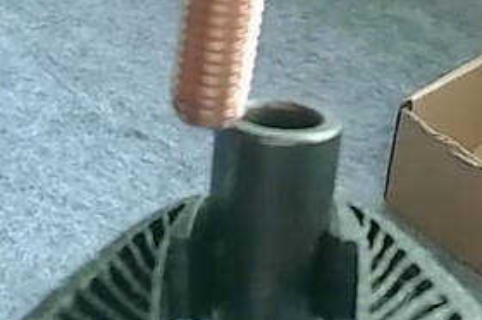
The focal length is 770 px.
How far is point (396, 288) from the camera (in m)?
0.101
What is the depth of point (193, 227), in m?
0.112
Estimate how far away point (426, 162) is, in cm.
28.6
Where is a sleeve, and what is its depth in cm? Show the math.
Pixel: (274, 224)
Edges: (191, 233), (338, 233)
Span in the image = 338 - 191 = 147 px
Physical span: about 2.1 cm
Distance from the camera = focal length * physical span / span in the image = 770 * 2.1 / 147 = 11.0 cm
